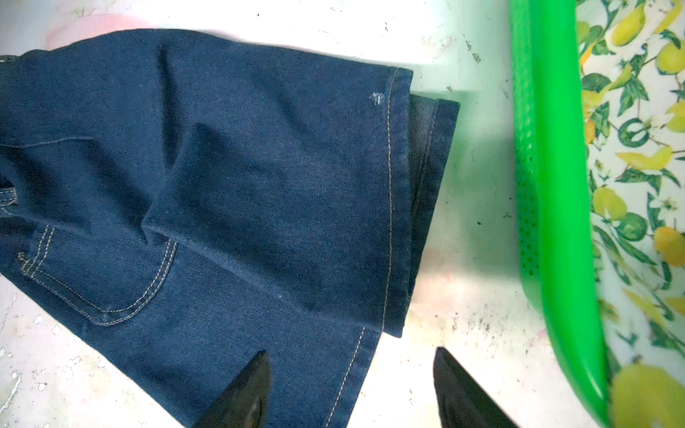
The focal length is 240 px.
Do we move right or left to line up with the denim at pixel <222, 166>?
Left
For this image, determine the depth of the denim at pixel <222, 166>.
~7.0 in
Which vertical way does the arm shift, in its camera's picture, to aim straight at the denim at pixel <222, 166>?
Up
